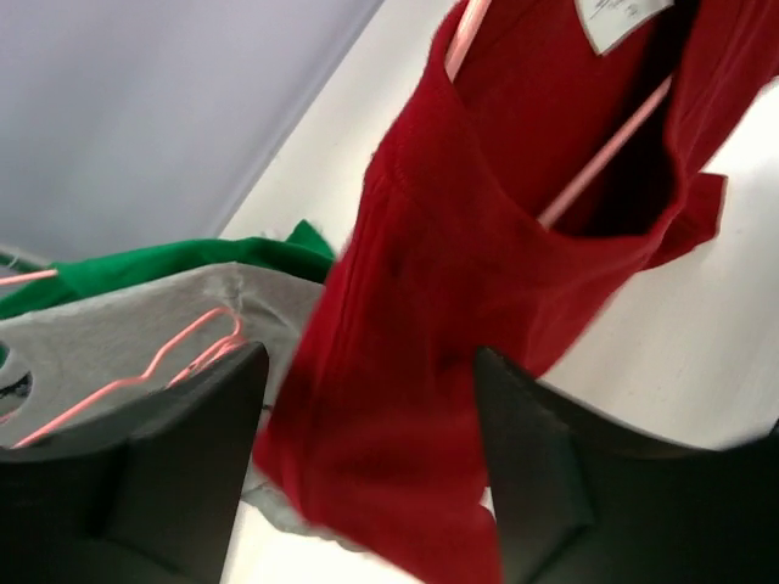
If I'm looking through this camera, how far away is the red cloth near (413, 403)?
1. 0.609 m 2. 0.299 m 3. 1.242 m 4. 0.147 m
4
Relative to the gripper, how far over to the left or right is the red cloth near (413, 403)? Use metres.
0.014 m to the right.
